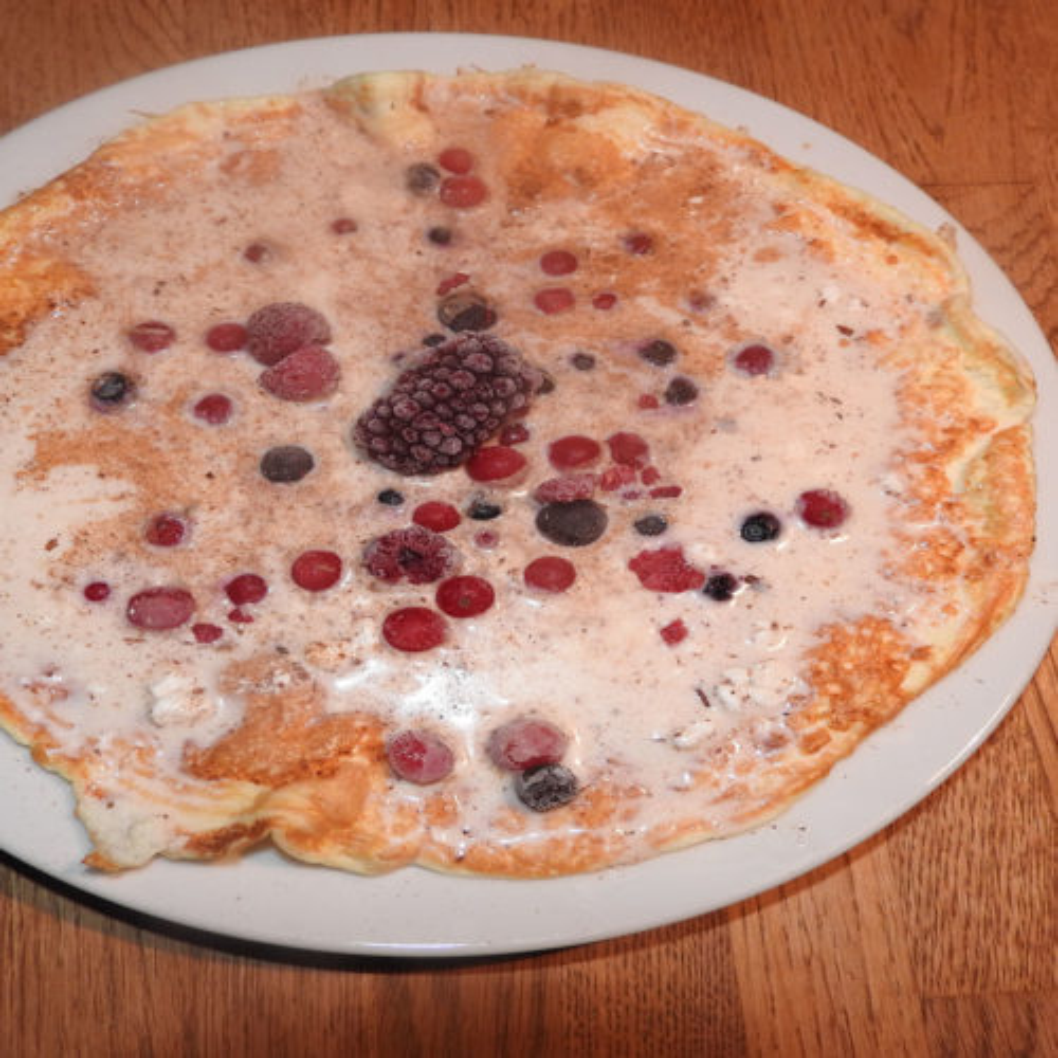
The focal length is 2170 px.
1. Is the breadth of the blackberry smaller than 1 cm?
no
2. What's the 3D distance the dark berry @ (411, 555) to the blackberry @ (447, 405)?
3.4 cm
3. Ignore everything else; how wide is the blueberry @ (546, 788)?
1.2 cm
